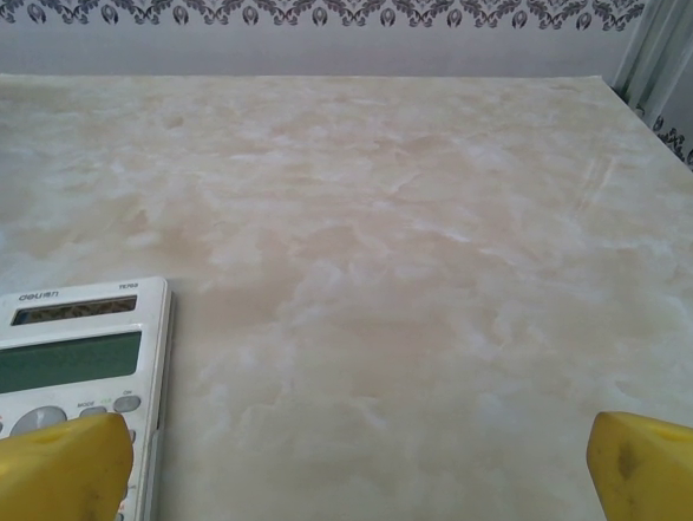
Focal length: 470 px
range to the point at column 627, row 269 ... 25 centimeters
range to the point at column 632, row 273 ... 25 centimeters
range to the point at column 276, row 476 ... 17 centimeters
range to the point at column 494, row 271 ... 25 centimeters
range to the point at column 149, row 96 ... 38 centimeters
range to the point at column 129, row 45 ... 41 centimeters
